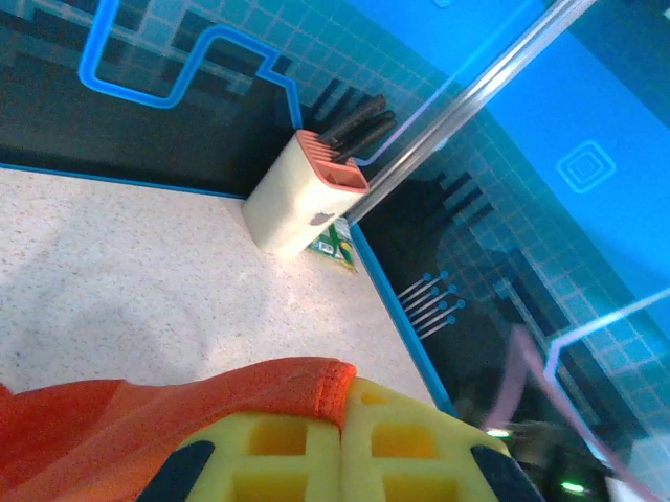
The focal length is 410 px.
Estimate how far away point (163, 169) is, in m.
0.69
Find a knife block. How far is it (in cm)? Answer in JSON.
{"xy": [306, 190], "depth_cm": 67.0}
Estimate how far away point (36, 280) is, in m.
0.48
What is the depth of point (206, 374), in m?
0.55
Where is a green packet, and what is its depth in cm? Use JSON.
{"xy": [333, 243], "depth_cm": 88.9}
